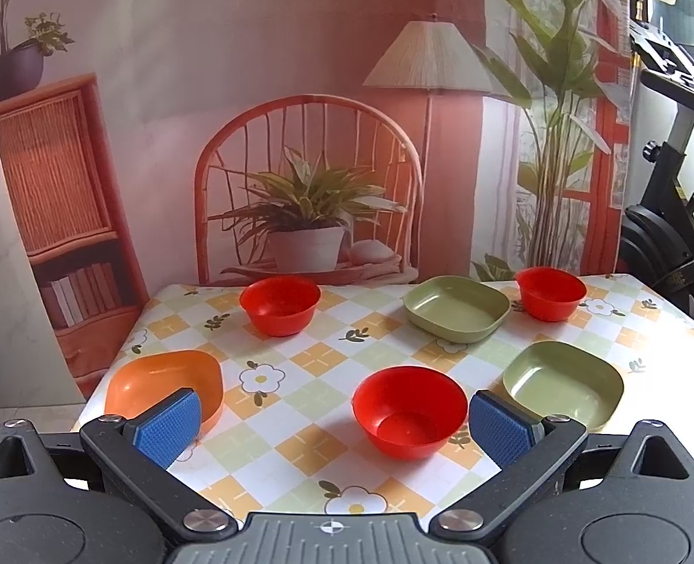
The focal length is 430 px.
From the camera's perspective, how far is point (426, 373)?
46.0 cm

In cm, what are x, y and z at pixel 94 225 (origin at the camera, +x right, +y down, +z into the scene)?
(-45.0, -10.4, 67.6)

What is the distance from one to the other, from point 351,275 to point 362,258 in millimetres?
39

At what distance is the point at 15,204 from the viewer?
0.593m

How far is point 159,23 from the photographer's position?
535mm

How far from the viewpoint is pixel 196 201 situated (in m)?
0.709

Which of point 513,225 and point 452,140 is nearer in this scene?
point 452,140

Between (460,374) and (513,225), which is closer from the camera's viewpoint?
(460,374)

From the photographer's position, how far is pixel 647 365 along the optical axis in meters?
0.506

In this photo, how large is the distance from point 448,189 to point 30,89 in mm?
770

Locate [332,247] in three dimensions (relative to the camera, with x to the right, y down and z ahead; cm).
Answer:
(-2.7, -6.5, 81.7)

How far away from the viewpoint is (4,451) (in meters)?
0.070

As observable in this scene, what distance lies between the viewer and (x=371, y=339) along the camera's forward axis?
60.3cm

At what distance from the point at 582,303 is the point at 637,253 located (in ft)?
1.415

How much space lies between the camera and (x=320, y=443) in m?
0.437

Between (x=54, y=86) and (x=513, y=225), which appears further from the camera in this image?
(x=513, y=225)

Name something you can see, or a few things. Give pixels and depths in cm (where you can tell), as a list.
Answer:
- table (307, 461): 41.6 cm
- orange plate (164, 385)

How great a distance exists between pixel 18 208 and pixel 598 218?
1177 mm
